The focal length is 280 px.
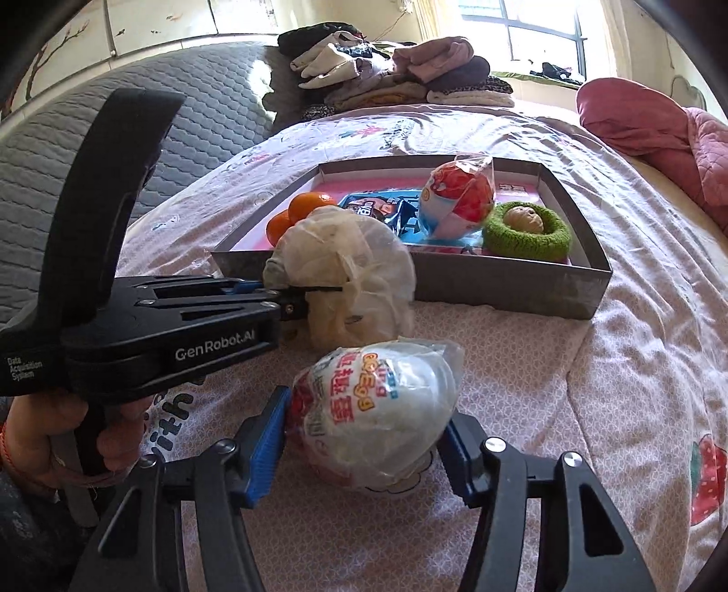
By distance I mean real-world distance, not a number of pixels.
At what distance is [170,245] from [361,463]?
40.9 centimetres

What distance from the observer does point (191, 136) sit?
638 millimetres

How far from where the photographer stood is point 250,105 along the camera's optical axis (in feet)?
2.70

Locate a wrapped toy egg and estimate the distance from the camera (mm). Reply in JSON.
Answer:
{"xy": [377, 410], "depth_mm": 74}

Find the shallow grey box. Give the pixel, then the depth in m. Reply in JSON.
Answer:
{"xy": [455, 283], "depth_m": 0.155}

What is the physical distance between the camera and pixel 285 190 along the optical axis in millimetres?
301

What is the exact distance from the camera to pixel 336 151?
0.47 m

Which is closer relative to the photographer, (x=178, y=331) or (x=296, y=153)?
(x=178, y=331)

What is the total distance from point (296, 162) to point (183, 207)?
0.810 ft

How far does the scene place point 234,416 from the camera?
5.50 inches

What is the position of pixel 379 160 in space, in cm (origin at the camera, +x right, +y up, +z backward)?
(2.3, 20.6, -32.4)

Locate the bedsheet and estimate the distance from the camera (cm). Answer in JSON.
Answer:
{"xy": [546, 364], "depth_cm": 12.0}

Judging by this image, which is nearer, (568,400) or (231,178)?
(568,400)

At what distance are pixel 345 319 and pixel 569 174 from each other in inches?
16.01

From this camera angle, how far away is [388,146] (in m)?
0.44

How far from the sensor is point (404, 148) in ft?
1.37

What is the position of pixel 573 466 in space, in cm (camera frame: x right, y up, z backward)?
(6.0, -4.2, -5.4)

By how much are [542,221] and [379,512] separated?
221mm

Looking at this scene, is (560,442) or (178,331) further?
(560,442)

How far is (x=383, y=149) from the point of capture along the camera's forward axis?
0.43m

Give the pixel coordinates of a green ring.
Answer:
(528, 237)
